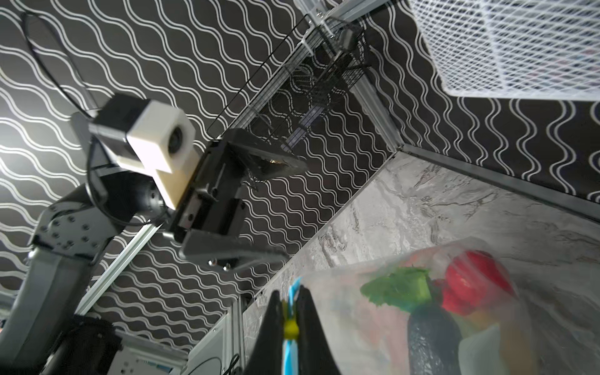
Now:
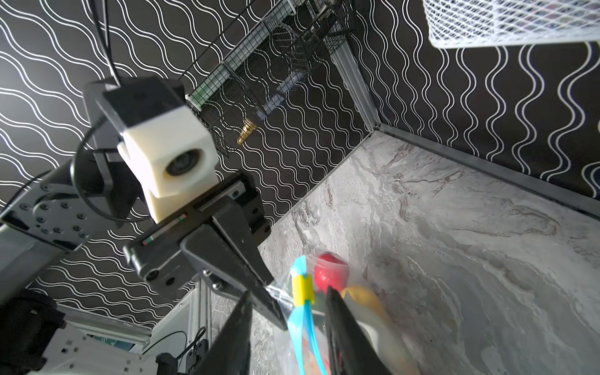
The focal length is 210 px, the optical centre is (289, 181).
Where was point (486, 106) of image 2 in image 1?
[514, 128]
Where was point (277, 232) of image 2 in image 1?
[304, 258]
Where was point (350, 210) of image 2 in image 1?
[378, 235]
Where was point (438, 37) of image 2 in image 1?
[450, 88]
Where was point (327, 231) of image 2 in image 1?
[356, 257]
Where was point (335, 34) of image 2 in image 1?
[352, 68]
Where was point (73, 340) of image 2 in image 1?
[129, 362]
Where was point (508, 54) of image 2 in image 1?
hidden
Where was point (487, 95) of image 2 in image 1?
[514, 118]
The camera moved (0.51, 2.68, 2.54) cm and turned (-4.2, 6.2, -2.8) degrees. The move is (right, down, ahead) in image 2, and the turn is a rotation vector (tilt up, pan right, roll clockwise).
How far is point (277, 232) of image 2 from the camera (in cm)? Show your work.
Match in image 1: (304, 258)
Lens distortion: small
With the camera's turn undone = (304, 258) rotated by (4.2, -6.2, 2.8) degrees = (278, 241)
Shift in y = 241 − 232 = 9 px, too small to triangulate
Estimated depth ≈ 64.0 cm
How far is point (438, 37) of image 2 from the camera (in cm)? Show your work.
Match in image 1: (450, 88)
Lens distortion: small, but non-square pixels can throw off triangulation
Estimated depth ≈ 18.7 cm
